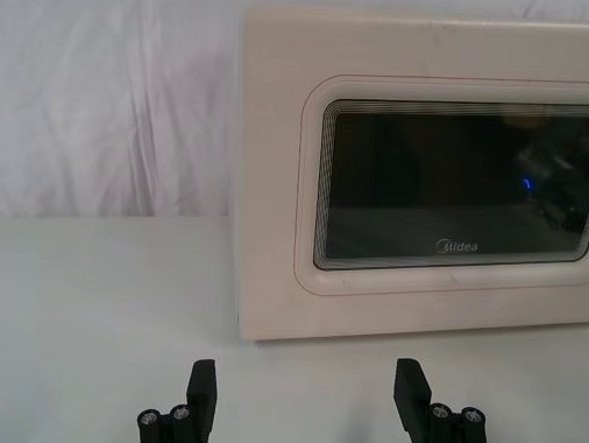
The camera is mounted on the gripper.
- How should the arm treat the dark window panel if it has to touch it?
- Gently, no hard knocks or scraping.
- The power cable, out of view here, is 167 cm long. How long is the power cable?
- 167 cm
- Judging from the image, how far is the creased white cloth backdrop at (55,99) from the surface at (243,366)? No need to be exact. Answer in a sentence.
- It's about 19 in.
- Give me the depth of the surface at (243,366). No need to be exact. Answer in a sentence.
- The camera is 14 in from the surface at (243,366).
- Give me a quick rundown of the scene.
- A pale Midea appliance that looks like a microwave sits on a white surface, with its right side out of frame. Behind it hangs a wrinkled light cloth. Two black gripper fingers show at the bottom edge, apart and holding nothing.
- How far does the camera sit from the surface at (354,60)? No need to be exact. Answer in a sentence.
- The camera is 11 in from the surface at (354,60).
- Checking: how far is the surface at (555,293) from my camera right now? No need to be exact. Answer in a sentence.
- I'd say 16 in.
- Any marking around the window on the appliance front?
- Yes, a thin reddish line with rounded corners runs around the window frame.
